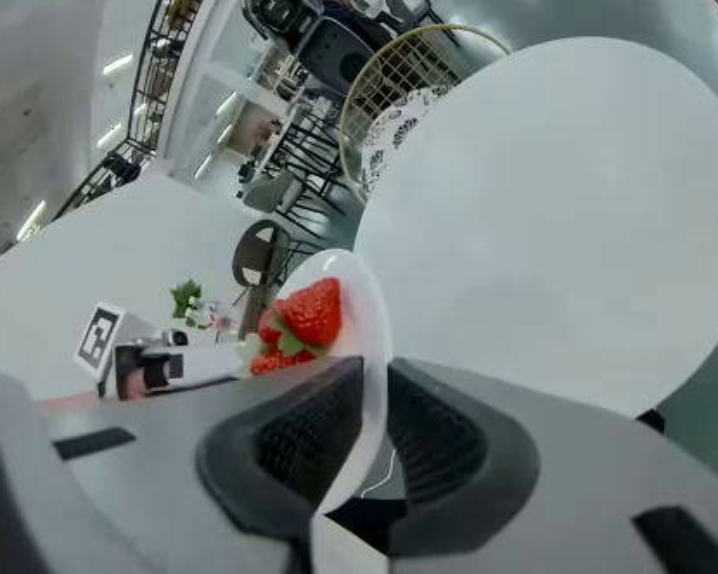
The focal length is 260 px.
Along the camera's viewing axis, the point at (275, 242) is 2.18 meters out.
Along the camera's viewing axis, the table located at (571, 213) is 0.18 meters out.
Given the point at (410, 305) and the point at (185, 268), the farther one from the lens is the point at (185, 268).
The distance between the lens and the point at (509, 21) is 1.15 meters.
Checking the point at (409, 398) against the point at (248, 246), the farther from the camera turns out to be the point at (248, 246).
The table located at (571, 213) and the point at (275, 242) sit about 2.22 meters from each other.
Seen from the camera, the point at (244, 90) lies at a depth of 3.63 meters.
